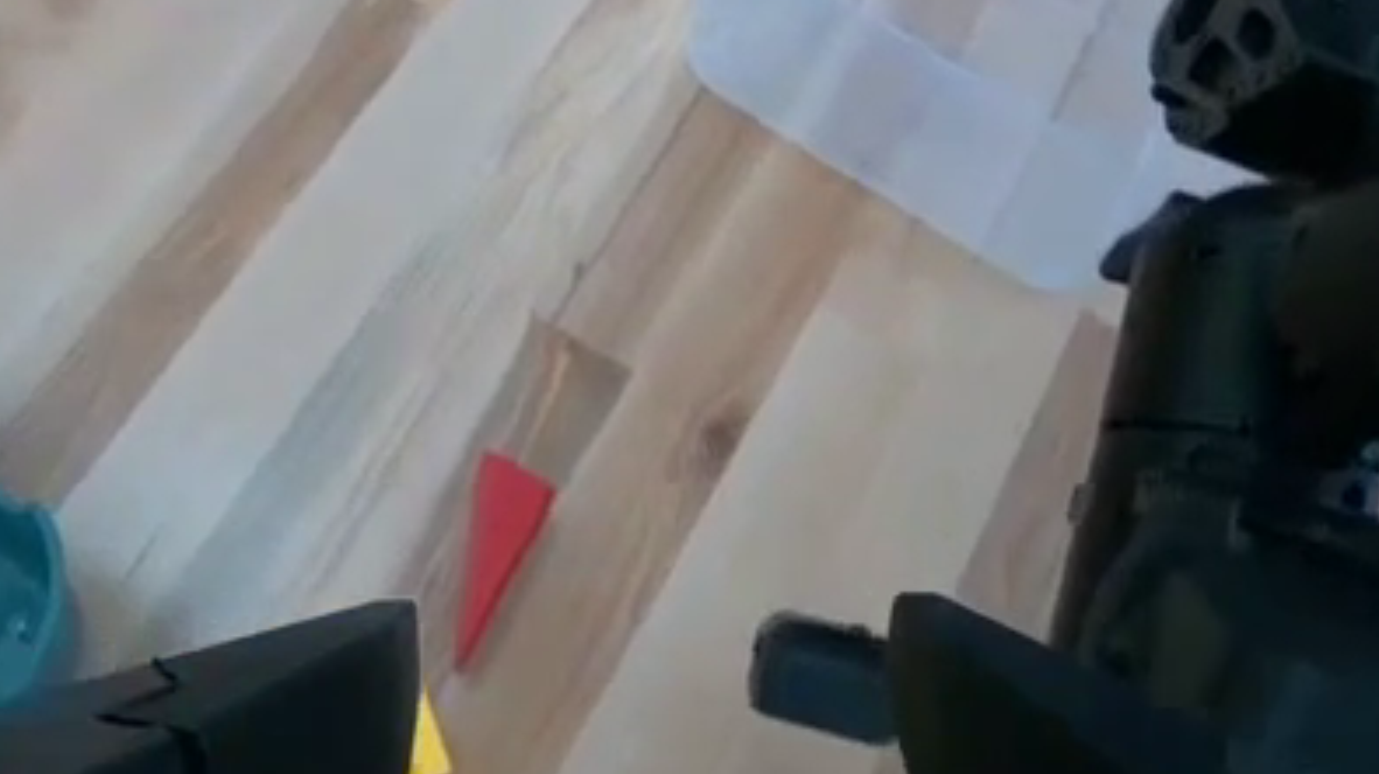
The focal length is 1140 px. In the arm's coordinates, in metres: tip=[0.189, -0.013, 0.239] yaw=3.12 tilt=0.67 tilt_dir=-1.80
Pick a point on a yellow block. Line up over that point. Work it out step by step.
Yellow block: pixel (439, 772)
Spot straight below the gripper: (451, 758)
Error right in the image ≈ -0.005 m
Error up in the image ≈ -0.005 m
Image right, in the arm's axes = (cos(yaw), sin(yaw)) = (cos(3.12), sin(3.12)) = (-1.000, 0.022)
Image up, in the arm's axes = (-sin(yaw), cos(yaw)) = (-0.022, -1.000)
Move = error right × image right + error up × image up = -0.005 × (-1.000, 0.022) + (-0.005) × (-0.022, -1.000) = (0.005, 0.005) m
Goal = tip + move = (0.189, -0.013) + (0.005, 0.005) = (0.194, -0.008) m
Distance to move = √(0.005² + 0.005²) = 0.007 m
Lined up before moving (within 0.02 m)? 0.007 < 0.02, so yes
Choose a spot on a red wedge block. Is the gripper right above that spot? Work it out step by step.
Red wedge block: pixel (516, 495)
Spot straight below the gripper: (451, 758)
Error right in the image ≈ 0.018 m
Error up in the image ≈ 0.081 m
Image right, in the arm's axes = (cos(yaw), sin(yaw)) = (cos(3.12), sin(3.12)) = (-1.000, 0.022)
Image up, in the arm's axes = (-sin(yaw), cos(yaw)) = (-0.022, -1.000)
Move = error right × image right + error up × image up = 0.018 × (-1.000, 0.022) + 0.081 × (-0.022, -1.000) = (-0.020, -0.081) m
Goal = tip + move = (0.189, -0.013) + (-0.020, -0.081) = (0.169, -0.094) m
Distance to move = √((-0.020)² + (-0.081)²) = 0.083 m
Lined up (within 0.02 m)? 0.083 ≥ 0.02, so no
